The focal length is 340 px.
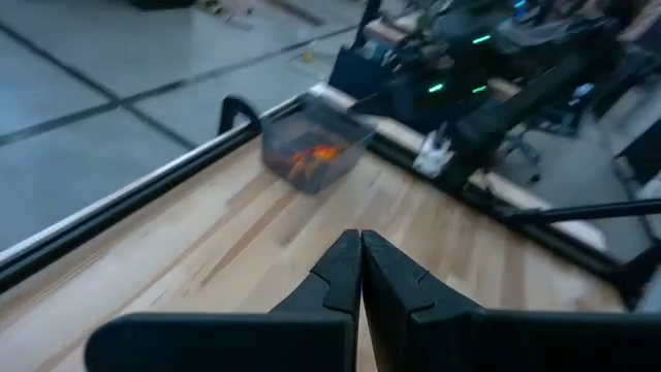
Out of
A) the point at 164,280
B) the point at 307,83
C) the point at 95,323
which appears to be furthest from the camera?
the point at 307,83

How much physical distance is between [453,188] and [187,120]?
1838 mm

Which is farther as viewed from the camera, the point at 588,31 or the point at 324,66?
the point at 324,66

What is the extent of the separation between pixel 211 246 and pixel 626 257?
2.435ft

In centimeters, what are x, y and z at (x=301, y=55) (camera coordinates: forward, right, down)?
(334.4, -31.5, -133.6)

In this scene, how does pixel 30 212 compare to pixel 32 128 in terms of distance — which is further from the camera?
pixel 32 128

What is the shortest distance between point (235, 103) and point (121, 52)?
2.359 meters

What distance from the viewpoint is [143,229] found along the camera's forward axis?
417 millimetres

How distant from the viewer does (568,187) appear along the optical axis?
111.94 inches

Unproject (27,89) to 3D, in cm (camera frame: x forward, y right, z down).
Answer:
(183.1, -168.8, -54.9)

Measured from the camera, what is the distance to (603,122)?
415.1 cm

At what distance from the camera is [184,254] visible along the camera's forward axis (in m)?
0.409

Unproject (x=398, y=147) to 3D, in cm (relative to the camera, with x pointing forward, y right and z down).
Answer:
(73.3, 14.4, -9.1)

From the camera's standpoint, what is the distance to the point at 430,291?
0.213ft

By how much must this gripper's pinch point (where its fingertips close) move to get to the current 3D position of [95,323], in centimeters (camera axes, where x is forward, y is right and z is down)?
(21.6, -24.3, 11.4)

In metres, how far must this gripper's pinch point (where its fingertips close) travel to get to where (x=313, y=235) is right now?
0.393

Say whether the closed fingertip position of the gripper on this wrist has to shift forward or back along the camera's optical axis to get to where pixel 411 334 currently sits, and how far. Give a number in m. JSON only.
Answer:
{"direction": "back", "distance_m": 0.052}

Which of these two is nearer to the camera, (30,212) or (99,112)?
(30,212)

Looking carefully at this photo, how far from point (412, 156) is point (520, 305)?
0.346 m

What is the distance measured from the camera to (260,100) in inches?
97.78

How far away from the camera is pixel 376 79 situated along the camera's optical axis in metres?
1.640

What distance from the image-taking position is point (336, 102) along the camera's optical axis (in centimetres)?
74.0

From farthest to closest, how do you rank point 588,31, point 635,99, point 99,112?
point 635,99 → point 99,112 → point 588,31

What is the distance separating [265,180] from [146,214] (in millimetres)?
184

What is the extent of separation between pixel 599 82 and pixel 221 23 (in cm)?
346.7

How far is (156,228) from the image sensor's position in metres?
0.423

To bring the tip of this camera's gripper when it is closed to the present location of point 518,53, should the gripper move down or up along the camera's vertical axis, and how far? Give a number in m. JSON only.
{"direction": "up", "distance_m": 0.210}
